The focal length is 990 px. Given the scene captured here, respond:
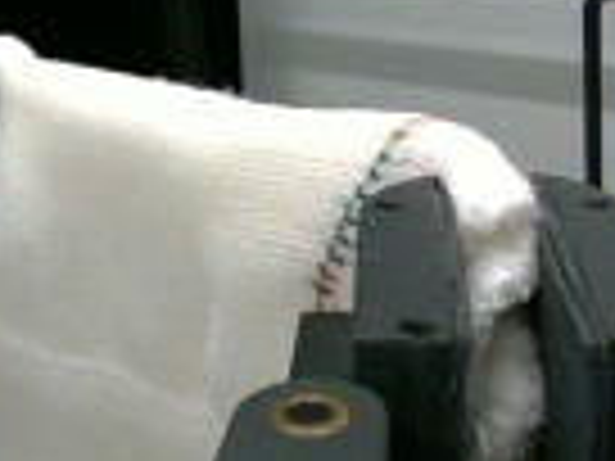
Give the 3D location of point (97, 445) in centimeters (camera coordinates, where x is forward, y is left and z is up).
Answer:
(18.0, 3.7, -3.8)

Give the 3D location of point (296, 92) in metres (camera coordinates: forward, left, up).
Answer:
(1.984, 0.018, 0.280)

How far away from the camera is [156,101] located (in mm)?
162

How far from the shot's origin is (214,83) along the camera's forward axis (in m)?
1.69

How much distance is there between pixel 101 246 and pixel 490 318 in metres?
0.09

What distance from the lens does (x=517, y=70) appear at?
5.311ft

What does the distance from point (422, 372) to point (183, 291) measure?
9.0 cm

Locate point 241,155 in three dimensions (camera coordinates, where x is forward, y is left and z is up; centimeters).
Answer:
(14.9, 0.9, 1.1)

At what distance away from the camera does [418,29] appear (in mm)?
1723

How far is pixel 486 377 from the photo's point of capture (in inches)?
3.57

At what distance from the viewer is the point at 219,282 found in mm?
152

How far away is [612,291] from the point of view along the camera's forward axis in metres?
0.08

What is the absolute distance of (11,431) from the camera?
192 mm

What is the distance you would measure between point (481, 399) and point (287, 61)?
190.8 cm

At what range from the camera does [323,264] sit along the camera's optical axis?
0.425ft
